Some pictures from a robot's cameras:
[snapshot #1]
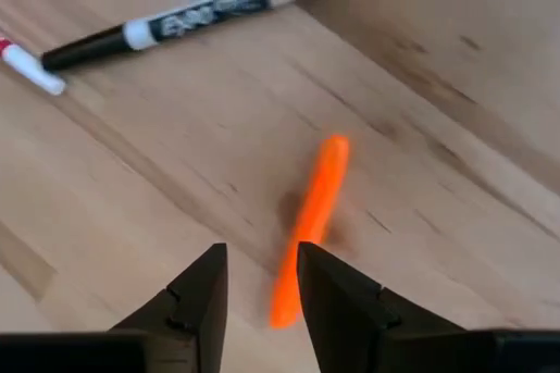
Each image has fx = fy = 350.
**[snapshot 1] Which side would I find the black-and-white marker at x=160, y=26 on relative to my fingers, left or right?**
left

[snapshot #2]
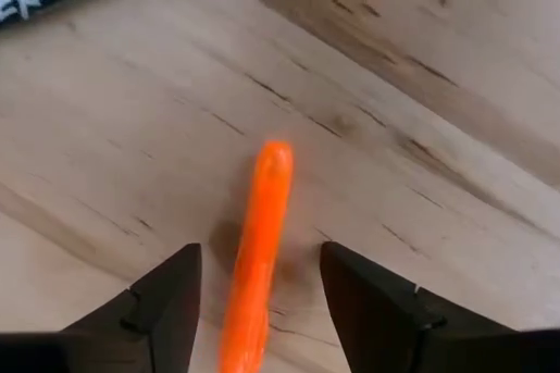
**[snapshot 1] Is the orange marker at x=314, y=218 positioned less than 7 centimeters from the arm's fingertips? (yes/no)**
yes

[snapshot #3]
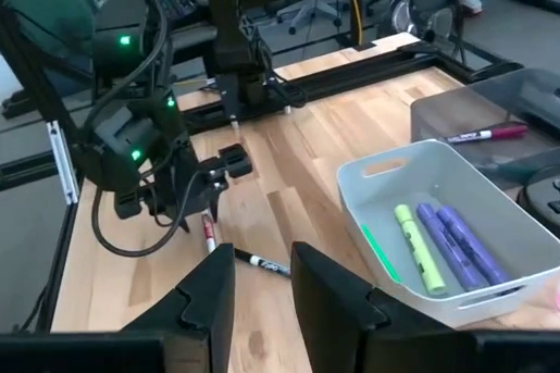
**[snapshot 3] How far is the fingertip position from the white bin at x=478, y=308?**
about 30.4 centimeters

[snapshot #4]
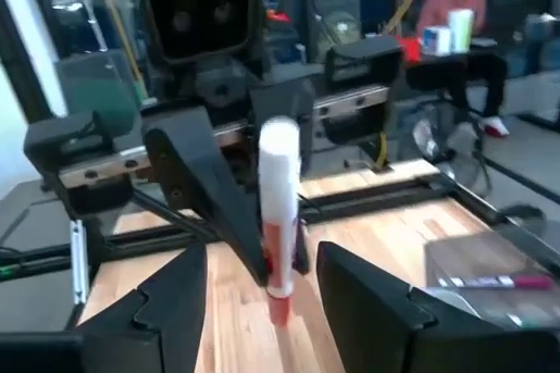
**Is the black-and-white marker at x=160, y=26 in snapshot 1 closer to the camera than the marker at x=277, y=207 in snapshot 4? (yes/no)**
no

